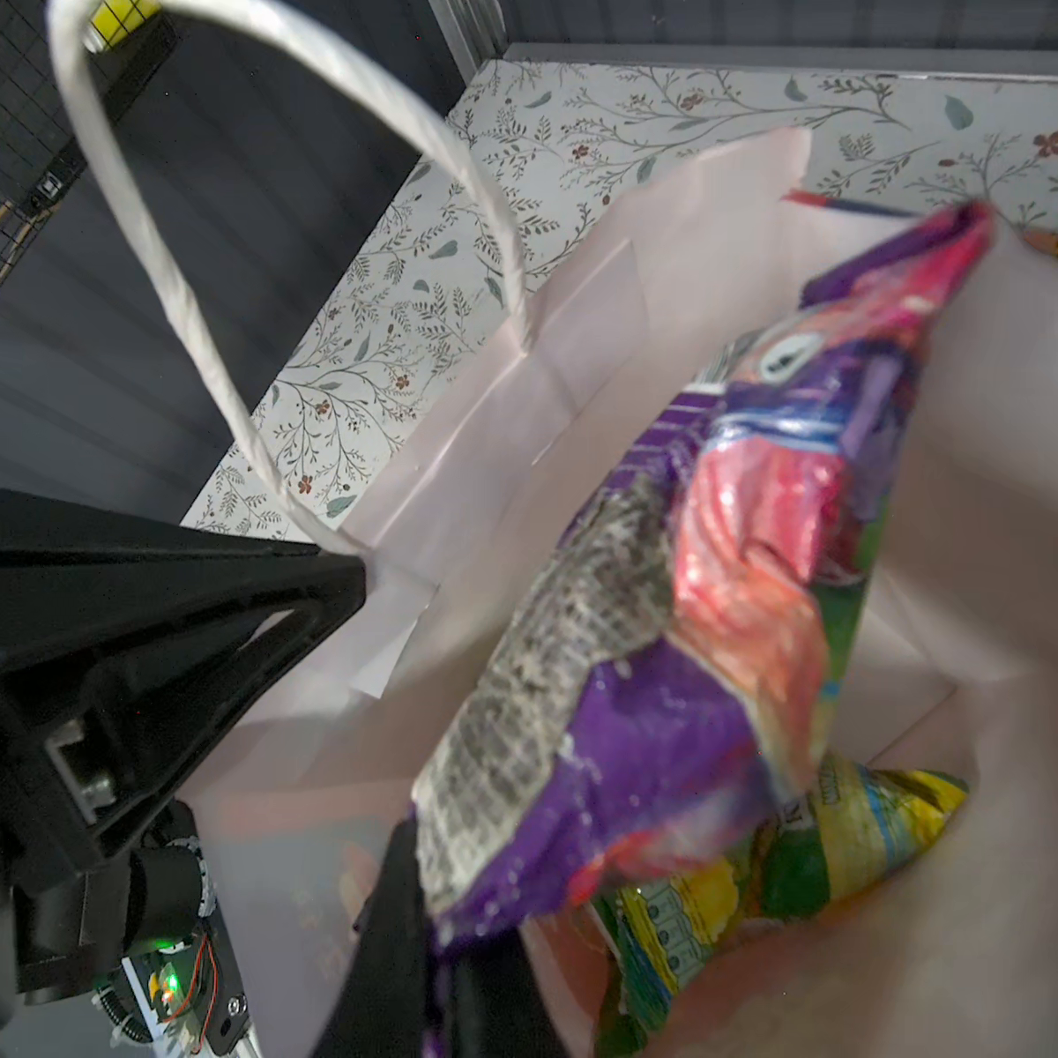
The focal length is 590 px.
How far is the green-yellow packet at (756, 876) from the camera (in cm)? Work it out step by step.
Physical size ≈ 13.0 cm
Edge pixels: (607, 980), (910, 770)
Apparent size = √((910 - 607)² + (980 - 770)²) = 369 px
Distance = focal length · physical size / apparent size = 590 · 13.0 / 369 = 20.8 cm
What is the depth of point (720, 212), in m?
0.141
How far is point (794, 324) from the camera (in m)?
0.080
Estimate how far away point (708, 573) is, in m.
0.071
